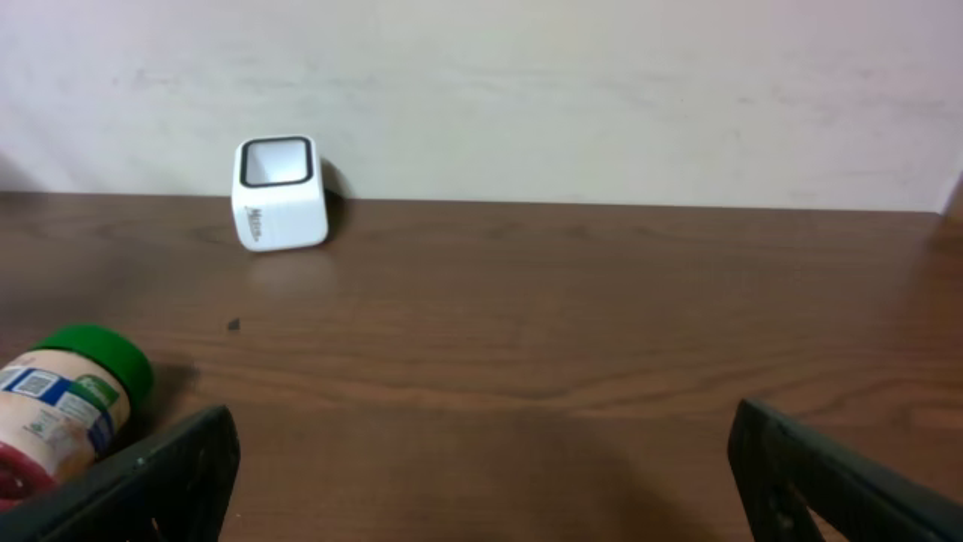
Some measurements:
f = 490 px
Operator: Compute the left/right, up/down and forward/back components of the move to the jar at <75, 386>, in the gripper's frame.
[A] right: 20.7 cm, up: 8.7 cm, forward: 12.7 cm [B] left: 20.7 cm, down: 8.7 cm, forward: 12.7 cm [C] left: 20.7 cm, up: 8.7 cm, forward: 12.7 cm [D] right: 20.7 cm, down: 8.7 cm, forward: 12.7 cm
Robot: [B] left: 20.7 cm, down: 8.7 cm, forward: 12.7 cm
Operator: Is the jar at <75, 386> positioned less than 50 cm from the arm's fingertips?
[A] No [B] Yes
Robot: [B] Yes
